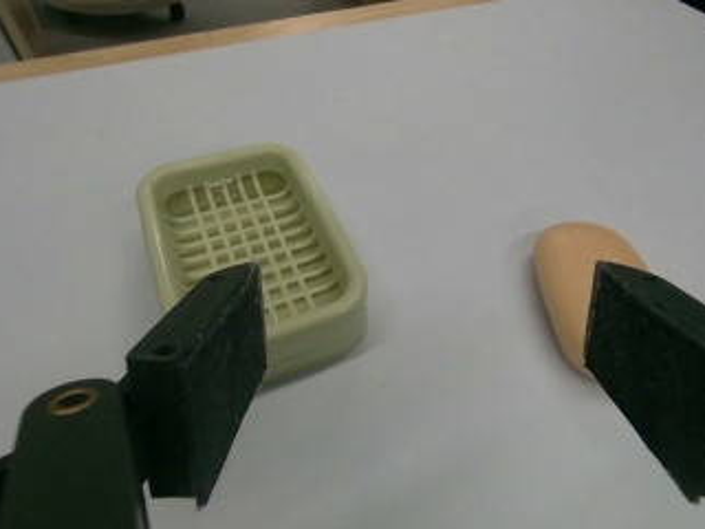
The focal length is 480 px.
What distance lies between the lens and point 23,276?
0.799 ft

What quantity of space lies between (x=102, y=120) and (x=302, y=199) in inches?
6.89

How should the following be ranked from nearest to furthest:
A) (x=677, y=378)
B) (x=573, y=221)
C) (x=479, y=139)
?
1. (x=677, y=378)
2. (x=573, y=221)
3. (x=479, y=139)

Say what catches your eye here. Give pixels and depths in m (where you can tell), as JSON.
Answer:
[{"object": "soap bar", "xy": [578, 289], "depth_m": 0.218}, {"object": "soap dish", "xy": [250, 256]}]

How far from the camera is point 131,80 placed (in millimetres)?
359

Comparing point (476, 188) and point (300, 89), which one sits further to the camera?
point (300, 89)

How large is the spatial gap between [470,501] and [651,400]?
0.123 meters

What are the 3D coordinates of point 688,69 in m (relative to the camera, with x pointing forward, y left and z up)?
(0.408, -0.299, 0.174)

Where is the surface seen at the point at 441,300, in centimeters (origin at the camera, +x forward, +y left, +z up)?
(24.0, -4.5, -1.8)

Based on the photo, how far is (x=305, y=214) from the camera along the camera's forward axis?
0.246 meters

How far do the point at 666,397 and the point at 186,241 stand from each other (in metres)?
0.217

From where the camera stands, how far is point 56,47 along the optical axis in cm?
148.7

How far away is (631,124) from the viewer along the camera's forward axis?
34.9 centimetres

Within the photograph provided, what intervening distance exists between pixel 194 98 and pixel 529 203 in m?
0.243

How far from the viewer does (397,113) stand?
1.132ft

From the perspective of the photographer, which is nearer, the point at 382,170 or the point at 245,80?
the point at 382,170

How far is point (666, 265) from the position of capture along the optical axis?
26.0 centimetres

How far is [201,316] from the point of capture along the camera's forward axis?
0.256ft
